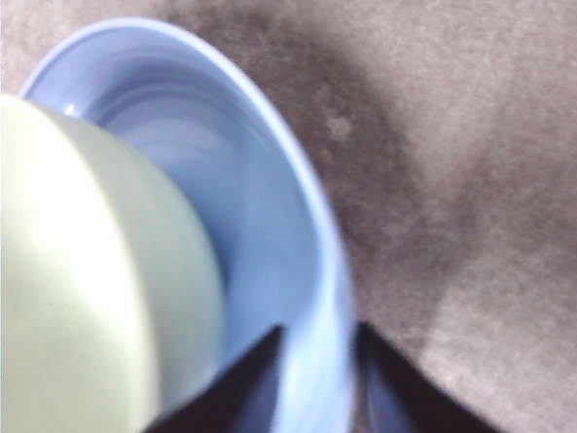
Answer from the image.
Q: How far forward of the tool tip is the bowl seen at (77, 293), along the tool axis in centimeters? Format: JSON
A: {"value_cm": 5}
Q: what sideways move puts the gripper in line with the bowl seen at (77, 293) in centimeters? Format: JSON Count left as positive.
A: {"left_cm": 10}
